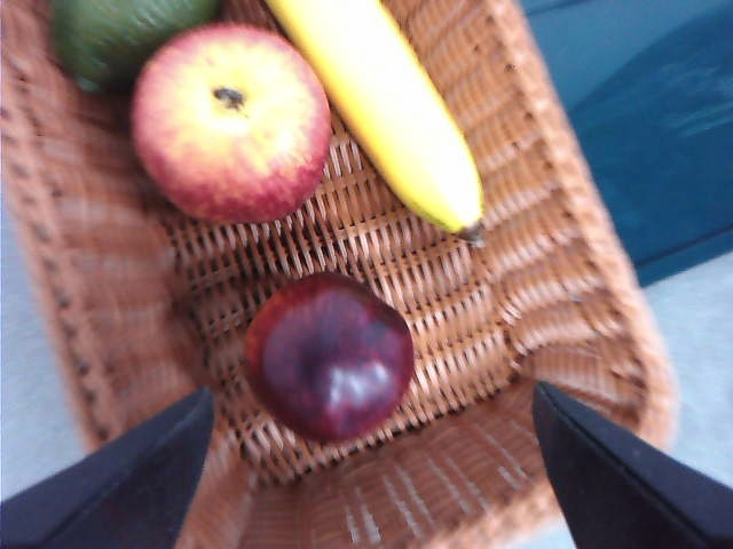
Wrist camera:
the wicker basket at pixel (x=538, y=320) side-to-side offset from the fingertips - 0.070 meters right
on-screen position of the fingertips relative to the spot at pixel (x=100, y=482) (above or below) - Above
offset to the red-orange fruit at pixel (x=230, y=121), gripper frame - 0.048 meters left, 0.058 meters up, 0.073 meters forward
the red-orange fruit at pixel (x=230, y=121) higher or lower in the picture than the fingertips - Higher
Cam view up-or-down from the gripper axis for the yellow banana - Up
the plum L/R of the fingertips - Left
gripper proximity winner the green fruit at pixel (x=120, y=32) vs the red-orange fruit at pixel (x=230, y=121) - The red-orange fruit
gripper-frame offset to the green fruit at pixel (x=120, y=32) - 0.095 meters left, 0.088 meters up, 0.108 meters forward
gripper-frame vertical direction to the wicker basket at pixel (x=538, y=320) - Down
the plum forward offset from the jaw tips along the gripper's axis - 0.046 meters
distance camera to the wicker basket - 0.227 meters
